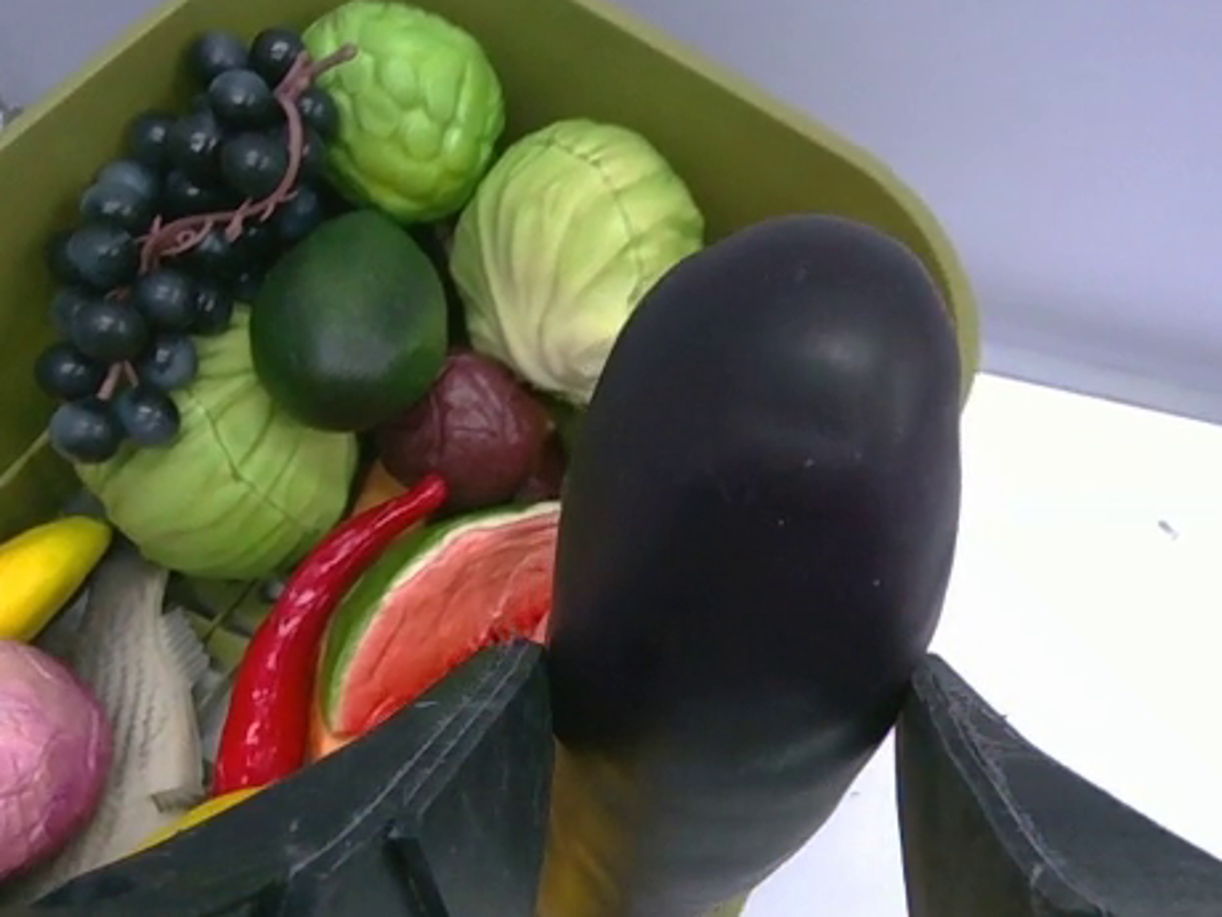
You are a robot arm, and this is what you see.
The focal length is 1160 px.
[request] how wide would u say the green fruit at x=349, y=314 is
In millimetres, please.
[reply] Approximately 64 millimetres
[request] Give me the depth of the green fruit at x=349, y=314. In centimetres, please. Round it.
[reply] Approximately 34 centimetres
